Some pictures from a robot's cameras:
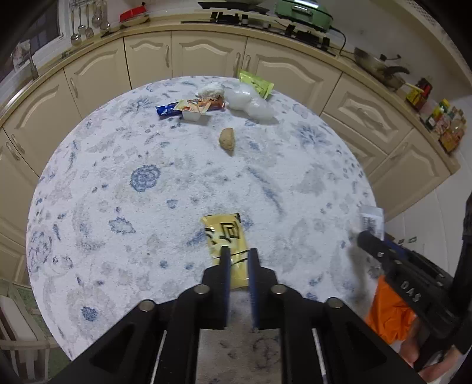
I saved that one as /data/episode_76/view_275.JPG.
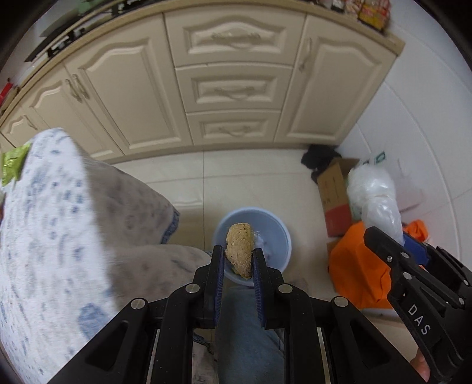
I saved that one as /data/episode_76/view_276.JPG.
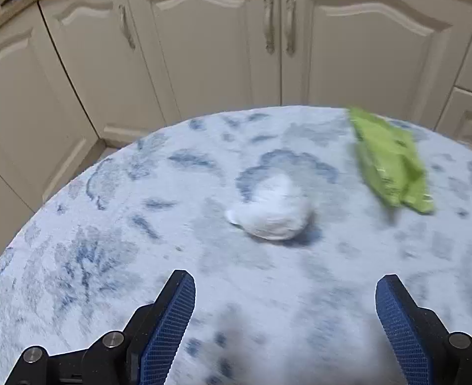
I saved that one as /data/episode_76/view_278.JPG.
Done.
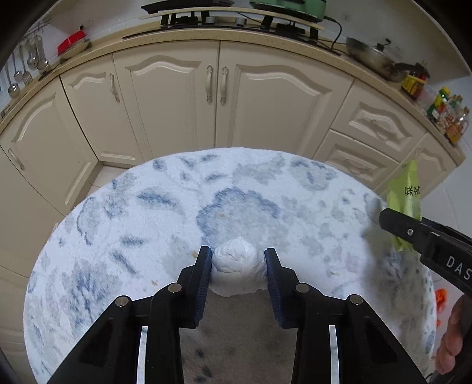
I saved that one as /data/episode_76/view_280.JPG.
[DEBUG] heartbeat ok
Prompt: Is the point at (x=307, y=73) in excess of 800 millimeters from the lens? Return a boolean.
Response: False

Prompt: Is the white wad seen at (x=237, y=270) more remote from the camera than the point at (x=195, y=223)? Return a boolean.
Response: False

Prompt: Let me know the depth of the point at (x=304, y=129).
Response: 579 millimeters.

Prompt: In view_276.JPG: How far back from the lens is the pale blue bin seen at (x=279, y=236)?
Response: The camera is 612 millimeters from the pale blue bin seen at (x=279, y=236).

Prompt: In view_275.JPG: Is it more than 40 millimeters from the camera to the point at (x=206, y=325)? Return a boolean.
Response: True

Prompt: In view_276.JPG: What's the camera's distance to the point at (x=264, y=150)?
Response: It's about 972 millimeters away.

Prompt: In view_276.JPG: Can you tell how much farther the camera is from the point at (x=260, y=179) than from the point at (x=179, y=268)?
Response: Close to 729 millimeters.

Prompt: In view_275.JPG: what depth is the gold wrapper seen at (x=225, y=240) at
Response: The gold wrapper seen at (x=225, y=240) sits about 152 millimeters away.

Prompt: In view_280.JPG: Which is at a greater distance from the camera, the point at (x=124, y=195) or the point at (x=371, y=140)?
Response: That would be the point at (x=371, y=140).

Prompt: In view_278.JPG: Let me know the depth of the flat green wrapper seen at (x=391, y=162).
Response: The flat green wrapper seen at (x=391, y=162) sits about 174 millimeters away.

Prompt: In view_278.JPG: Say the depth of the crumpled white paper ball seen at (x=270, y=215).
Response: It's about 175 millimeters away.

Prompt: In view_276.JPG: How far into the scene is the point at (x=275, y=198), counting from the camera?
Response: The point at (x=275, y=198) sits about 884 millimeters away.

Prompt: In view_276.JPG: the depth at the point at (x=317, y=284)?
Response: 746 millimeters.

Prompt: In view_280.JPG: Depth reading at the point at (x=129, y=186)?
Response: Roughly 159 millimeters from the viewpoint.

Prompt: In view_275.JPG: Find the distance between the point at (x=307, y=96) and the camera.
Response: 645 millimeters or so.

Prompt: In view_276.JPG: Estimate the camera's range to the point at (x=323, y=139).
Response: 864 millimeters.

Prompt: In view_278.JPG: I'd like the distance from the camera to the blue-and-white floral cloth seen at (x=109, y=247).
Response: Approximately 204 millimeters.

